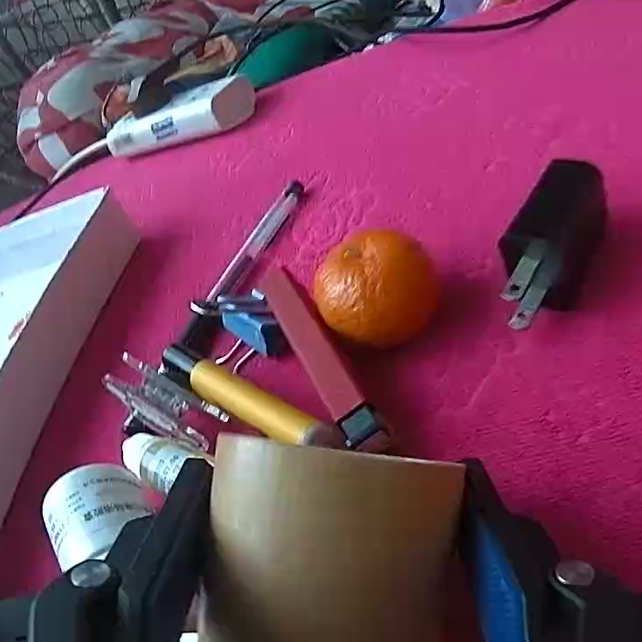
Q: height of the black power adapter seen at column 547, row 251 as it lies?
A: 28 mm.
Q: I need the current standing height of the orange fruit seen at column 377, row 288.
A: 29 mm.
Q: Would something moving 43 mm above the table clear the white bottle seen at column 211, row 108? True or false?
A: True.
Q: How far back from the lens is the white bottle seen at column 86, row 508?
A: 138 mm.
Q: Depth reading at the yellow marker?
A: 148 mm.
